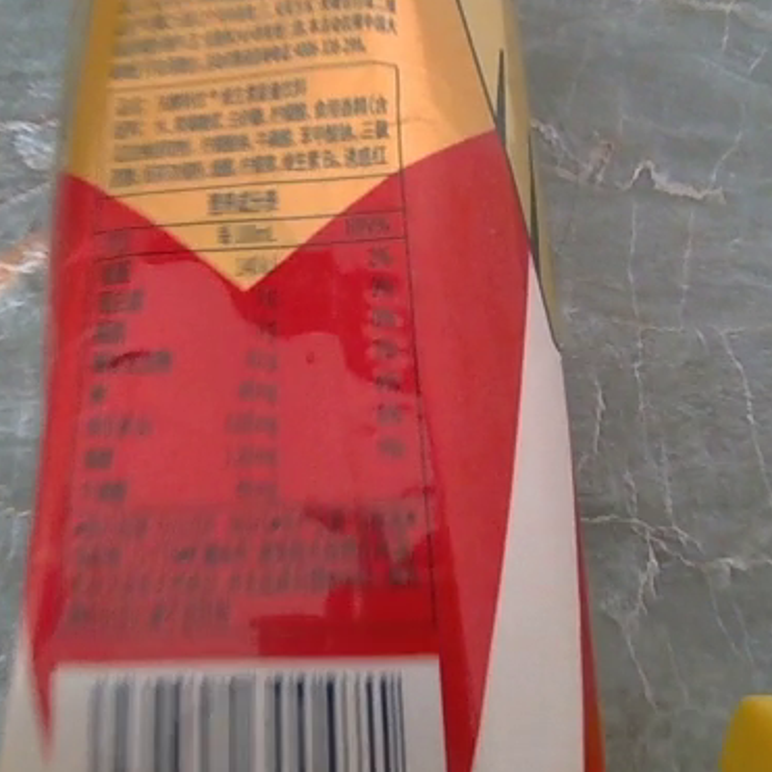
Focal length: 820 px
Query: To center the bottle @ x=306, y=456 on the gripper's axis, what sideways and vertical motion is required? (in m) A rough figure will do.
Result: left 0.00, up 0.04
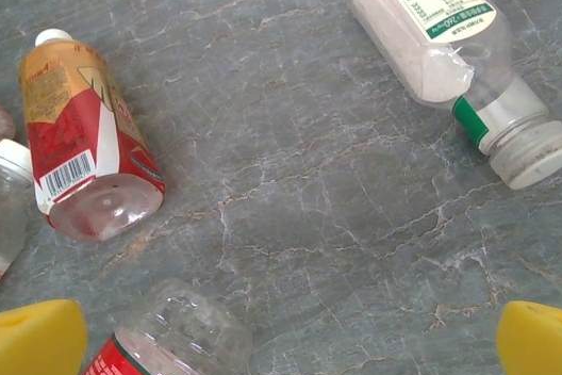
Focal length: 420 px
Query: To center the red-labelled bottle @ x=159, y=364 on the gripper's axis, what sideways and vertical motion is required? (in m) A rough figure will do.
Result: left 0.06, down 0.09
